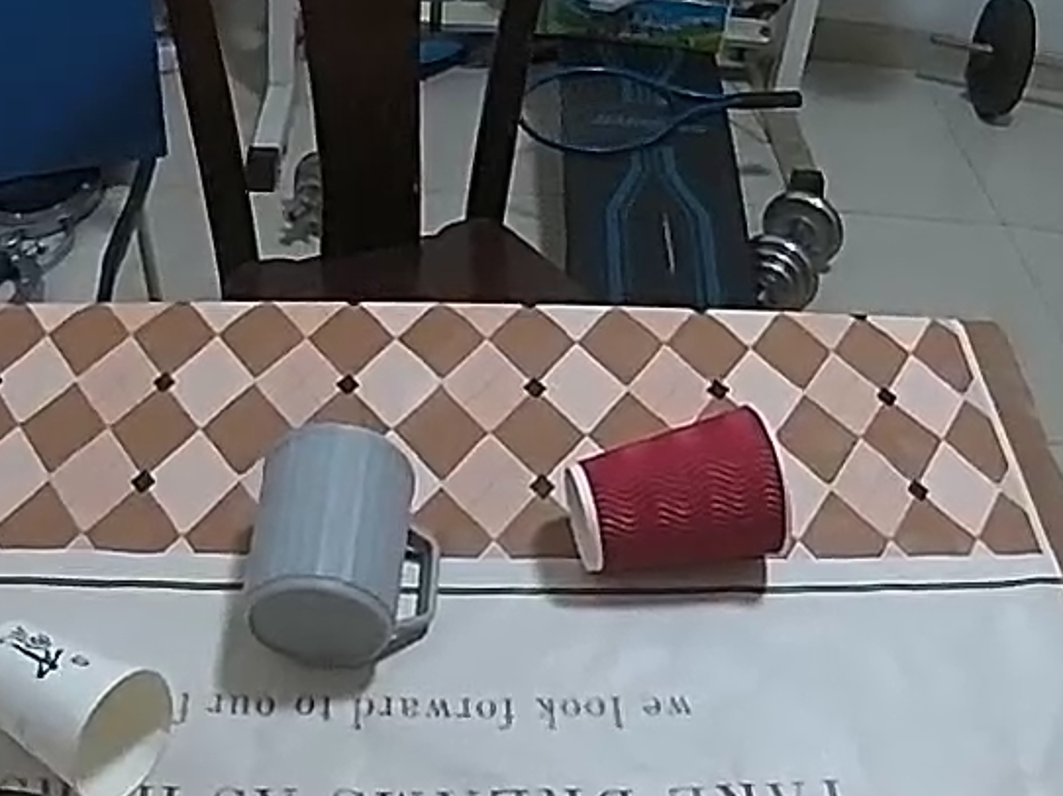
In an unmirrored copy of the camera image, which side of the grey mug would the white paper cup @ 89,712 appear on: left or right?
A) left
B) right
-> A) left
Where should a highlight box go to cover the grey mug, right or left?
A) right
B) left
-> B) left
Suppose the white paper cup @ 89,712 and the red ribbed cup @ 677,498 switched positions. On which side of the red ribbed cup @ 677,498 would the white paper cup @ 89,712 then be, right or left?
A) left
B) right
-> B) right
